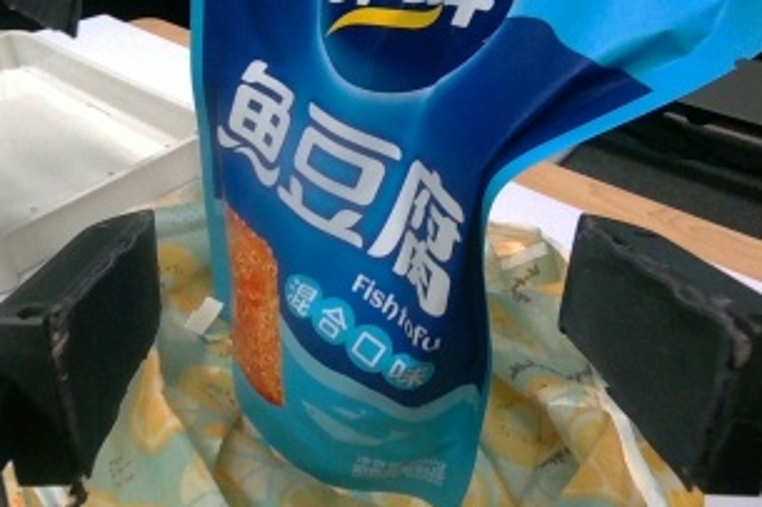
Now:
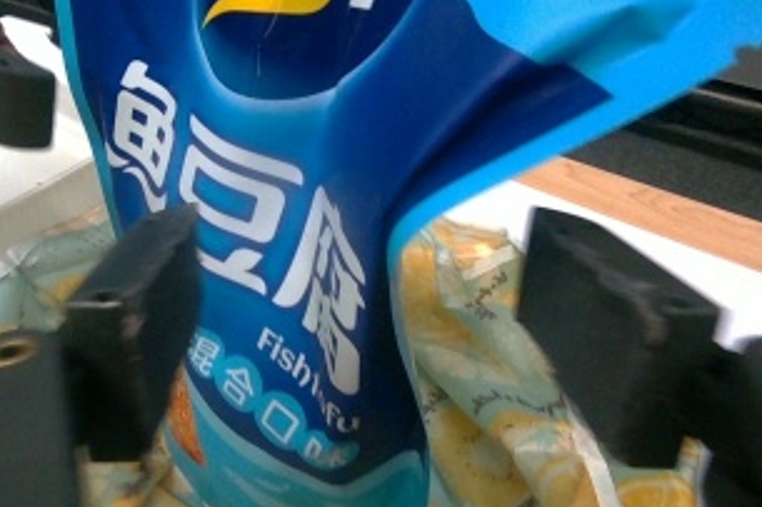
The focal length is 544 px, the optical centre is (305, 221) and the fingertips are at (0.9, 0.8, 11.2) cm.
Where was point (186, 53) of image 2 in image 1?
[308, 54]
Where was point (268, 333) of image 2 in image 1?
[362, 278]
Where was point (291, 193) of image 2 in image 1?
[389, 166]
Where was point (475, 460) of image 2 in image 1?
[510, 423]
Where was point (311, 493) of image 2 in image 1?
[383, 417]
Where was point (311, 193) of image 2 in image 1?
[407, 166]
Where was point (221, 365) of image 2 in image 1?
[318, 306]
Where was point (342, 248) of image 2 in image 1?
[441, 199]
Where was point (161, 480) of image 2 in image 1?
[235, 423]
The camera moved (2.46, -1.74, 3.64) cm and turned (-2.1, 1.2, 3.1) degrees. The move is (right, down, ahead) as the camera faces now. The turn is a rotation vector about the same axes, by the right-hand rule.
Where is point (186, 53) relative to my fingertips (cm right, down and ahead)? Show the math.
Same point in image 1: (308, 54)
Lens distortion: small
Corrected for the turn = (308, 54) rotated by (2.1, -1.2, -3.1) degrees = (287, 32)
Parallax in x = 287 - 186 = 101 px
Pixels from centre = 287 - 305 = -18 px
Depth = (focal length * move right - pixels from centre * move ahead) / parallax = (544 * 2.46 - (-18) * 3.64) / 101 = (1338.24 - (-65.52)) / 101 = 1403.76 / 101 = 13.9 cm
Right of the camera = (x - centre x) * depth / focal length = (186 - 305) * 13.9 / 544 = -3.0 cm
Down from the camera = (y - centre y) * depth / focal length = (53 - 221) * 13.9 / 544 = -4.3 cm
From the fingertips = (right, down, depth) - fingertips = (-3.0, -4.3, 13.9) - (0.9, 0.8, 11.2) = (-3.9, -5.1, 2.7) cm
Would closing now pinch that exact spot? no
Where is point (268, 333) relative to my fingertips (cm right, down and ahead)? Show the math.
Same point in image 1: (362, 278)
Lens distortion: small
Corrected for the turn = (362, 278) rotated by (2.1, -1.2, -3.1) degrees = (353, 255)
Parallax in x = 353 - 268 = 85 px
Pixels from centre = 353 - 305 = 48 px
Depth = (focal length * move right - pixels from centre * move ahead) / parallax = (544 * 2.46 - 48 * 3.64) / 85 = (1338.24 - 174.72) / 85 = 1163.52 / 85 = 13.7 cm
Right of the camera = (x - centre x) * depth / focal length = (268 - 305) * 13.7 / 544 = -0.9 cm
Down from the camera = (y - centre y) * depth / focal length = (333 - 221) * 13.7 / 544 = 2.8 cm
From the fingertips = (right, down, depth) - fingertips = (-0.9, 2.8, 13.7) - (0.9, 0.8, 11.2) = (-1.8, 2.0, 2.5) cm
Would closing now pinch that exact spot? no
